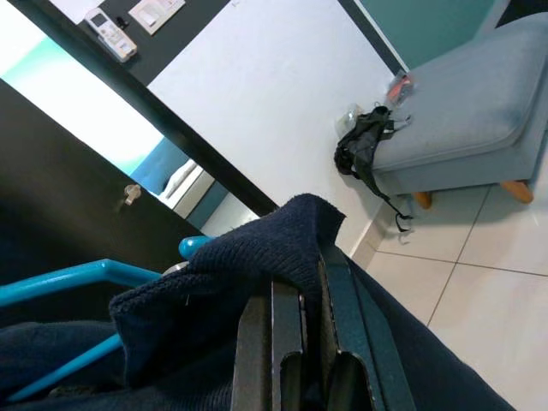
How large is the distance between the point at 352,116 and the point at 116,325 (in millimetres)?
1325

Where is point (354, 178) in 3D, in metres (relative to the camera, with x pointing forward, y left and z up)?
(1.357, -0.311, 0.079)

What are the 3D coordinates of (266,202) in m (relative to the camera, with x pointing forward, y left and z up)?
(1.200, 0.031, -0.013)

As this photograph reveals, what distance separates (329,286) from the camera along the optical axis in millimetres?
79

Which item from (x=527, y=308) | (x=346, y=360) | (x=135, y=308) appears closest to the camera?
(x=346, y=360)

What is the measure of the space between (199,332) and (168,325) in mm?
11

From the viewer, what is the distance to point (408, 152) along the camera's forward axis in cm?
104.1

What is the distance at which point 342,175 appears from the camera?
4.362ft

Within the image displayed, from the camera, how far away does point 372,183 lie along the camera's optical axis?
1.190 metres

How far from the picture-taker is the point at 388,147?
44.05 inches

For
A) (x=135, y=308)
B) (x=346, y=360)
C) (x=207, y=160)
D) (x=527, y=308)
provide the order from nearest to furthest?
(x=346, y=360) < (x=135, y=308) < (x=527, y=308) < (x=207, y=160)

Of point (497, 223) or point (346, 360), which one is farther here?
point (497, 223)

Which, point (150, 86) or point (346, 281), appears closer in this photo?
point (346, 281)

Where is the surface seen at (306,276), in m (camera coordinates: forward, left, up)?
(0.081, -0.007, -0.018)

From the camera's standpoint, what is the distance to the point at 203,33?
1134mm

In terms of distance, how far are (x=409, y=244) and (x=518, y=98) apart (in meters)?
0.559

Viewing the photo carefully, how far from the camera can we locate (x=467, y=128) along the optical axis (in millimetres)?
883

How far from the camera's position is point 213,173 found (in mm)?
1227

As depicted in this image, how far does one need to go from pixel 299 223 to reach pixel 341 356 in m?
0.038

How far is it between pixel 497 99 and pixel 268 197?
27.92 inches

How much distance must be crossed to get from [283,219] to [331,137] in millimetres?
1271

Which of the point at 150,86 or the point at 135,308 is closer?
the point at 135,308

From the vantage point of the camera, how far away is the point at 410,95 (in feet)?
3.899
